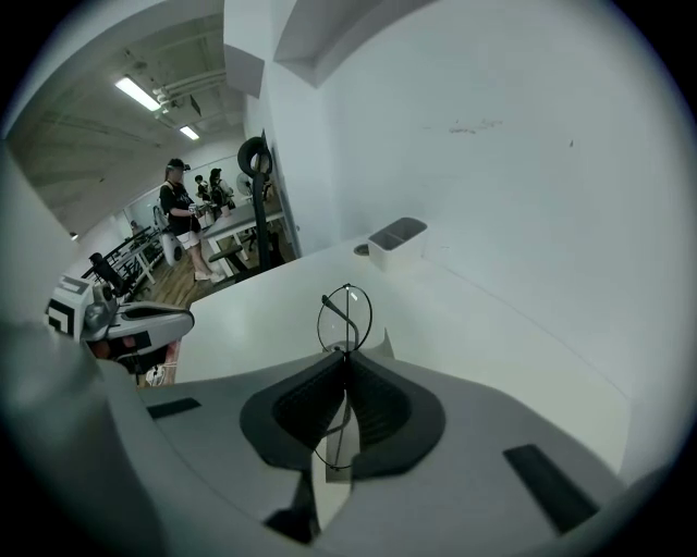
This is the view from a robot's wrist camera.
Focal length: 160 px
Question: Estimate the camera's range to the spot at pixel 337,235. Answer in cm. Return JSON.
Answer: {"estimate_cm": 78.9}

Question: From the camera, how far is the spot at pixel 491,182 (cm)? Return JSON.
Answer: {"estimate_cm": 18.0}

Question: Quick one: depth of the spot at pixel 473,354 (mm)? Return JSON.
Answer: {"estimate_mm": 185}

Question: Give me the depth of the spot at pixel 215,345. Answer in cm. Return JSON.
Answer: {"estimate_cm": 24.3}

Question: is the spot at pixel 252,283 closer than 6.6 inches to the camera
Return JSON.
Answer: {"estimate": false}

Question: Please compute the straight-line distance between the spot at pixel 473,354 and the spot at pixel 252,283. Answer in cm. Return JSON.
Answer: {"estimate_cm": 46.8}

